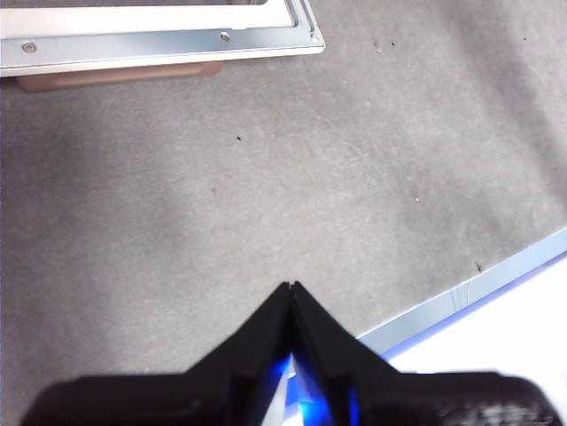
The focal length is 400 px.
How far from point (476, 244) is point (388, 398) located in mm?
403

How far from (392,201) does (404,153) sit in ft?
0.181

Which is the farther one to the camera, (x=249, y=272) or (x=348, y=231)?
(x=348, y=231)

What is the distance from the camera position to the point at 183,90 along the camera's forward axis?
31.4 centimetres

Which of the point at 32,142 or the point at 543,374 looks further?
the point at 543,374

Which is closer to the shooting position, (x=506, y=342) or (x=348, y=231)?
(x=348, y=231)

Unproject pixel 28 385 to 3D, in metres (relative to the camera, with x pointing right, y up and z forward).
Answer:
(-0.149, -0.098, 0.229)

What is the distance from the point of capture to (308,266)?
12.76 inches

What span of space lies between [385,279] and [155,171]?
21.1 centimetres

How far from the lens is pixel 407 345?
0.347 m

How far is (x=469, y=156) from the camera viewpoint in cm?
44.2

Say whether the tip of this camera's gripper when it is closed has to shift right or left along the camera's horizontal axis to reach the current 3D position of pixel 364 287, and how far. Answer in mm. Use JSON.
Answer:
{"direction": "right", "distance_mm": 62}

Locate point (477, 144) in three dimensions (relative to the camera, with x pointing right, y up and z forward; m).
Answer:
(0.210, 0.078, 0.453)

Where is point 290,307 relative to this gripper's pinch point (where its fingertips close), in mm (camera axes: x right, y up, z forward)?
(-1, 4, -12)

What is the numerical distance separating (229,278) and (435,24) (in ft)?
1.253

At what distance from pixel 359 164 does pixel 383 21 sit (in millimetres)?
173

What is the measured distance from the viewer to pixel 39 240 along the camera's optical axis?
9.77 inches

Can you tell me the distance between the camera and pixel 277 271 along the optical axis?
312 mm

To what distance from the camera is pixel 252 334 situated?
3.74 inches

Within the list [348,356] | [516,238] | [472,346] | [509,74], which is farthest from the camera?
[509,74]

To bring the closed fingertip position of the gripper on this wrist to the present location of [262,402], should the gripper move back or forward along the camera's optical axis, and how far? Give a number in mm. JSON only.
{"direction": "back", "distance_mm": 42}

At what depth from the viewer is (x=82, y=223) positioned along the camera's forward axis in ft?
0.855

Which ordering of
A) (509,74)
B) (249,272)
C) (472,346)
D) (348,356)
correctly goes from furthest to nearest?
1. (509,74)
2. (472,346)
3. (249,272)
4. (348,356)

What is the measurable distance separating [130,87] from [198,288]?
0.155 meters

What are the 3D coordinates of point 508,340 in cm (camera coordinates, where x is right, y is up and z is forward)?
(21.7, -12.6, 40.2)

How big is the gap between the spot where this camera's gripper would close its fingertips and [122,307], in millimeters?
177

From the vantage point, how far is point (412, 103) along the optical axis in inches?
16.60
